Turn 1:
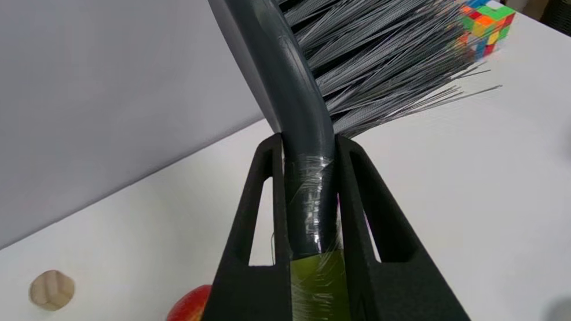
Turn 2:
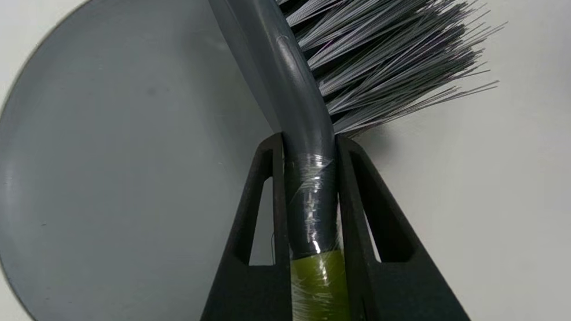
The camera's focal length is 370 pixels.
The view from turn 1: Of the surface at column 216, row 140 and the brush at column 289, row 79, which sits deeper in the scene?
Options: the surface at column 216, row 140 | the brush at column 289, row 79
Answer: the surface at column 216, row 140
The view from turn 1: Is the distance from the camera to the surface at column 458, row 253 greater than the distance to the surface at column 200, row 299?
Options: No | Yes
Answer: Yes
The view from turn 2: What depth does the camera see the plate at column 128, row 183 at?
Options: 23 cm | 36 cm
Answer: 23 cm
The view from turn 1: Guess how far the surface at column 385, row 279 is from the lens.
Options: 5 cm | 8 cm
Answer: 8 cm
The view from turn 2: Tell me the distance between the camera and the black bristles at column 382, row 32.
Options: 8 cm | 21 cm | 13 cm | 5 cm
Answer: 13 cm
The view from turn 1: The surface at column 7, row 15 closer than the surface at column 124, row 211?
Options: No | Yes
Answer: Yes
